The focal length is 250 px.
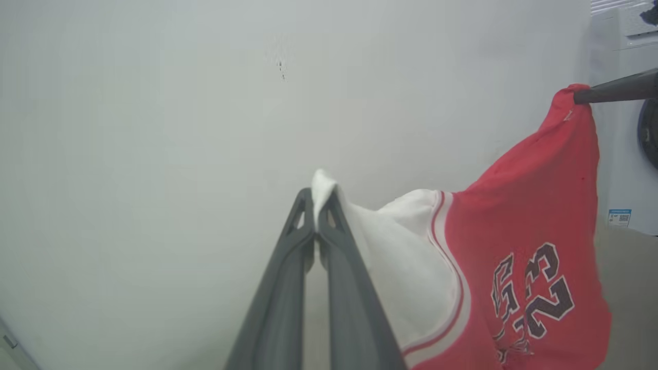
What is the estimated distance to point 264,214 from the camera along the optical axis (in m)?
0.633

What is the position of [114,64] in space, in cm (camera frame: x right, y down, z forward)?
(-38.9, -20.3, 44.1)

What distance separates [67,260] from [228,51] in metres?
0.581

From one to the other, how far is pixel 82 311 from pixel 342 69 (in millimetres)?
830

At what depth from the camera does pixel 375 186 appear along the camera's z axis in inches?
27.66

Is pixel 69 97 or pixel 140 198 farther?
pixel 140 198

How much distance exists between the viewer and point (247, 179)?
604mm

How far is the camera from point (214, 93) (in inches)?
21.49

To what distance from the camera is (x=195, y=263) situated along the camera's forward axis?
0.609m

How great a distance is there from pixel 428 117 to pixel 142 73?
0.677m

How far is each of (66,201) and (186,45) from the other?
417mm

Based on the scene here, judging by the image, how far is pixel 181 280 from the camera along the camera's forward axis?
0.608 metres

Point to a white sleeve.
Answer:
[396,242]

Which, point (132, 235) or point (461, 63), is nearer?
point (132, 235)

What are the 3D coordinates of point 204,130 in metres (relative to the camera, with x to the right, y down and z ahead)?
(-0.276, -0.101, 0.557)

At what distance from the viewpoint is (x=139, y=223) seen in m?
0.557

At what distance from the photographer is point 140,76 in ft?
1.509

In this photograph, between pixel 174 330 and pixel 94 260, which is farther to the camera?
pixel 174 330
